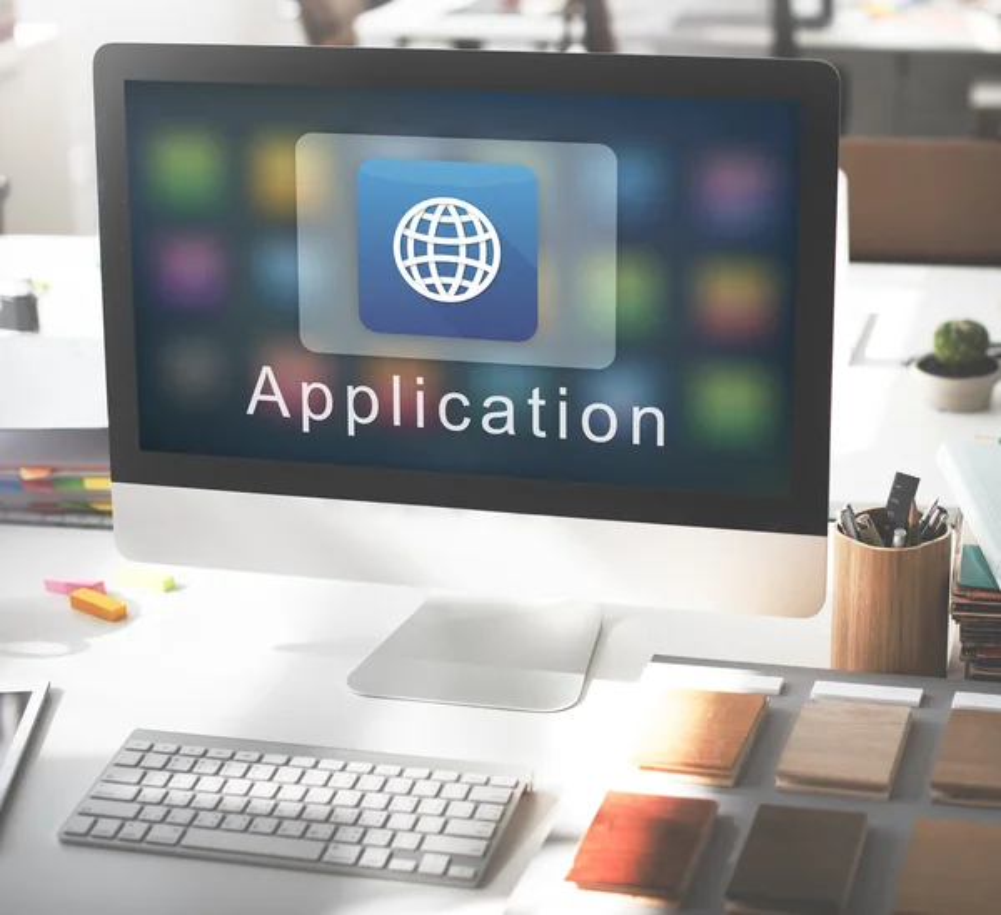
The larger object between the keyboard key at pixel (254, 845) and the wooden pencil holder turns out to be the wooden pencil holder.
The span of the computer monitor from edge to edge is 0.52 m.
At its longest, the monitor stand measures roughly 0.18 m.
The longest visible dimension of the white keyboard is 0.27 m.
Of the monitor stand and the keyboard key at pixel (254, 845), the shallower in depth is the keyboard key.
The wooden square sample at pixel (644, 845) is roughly 0.07 m across.
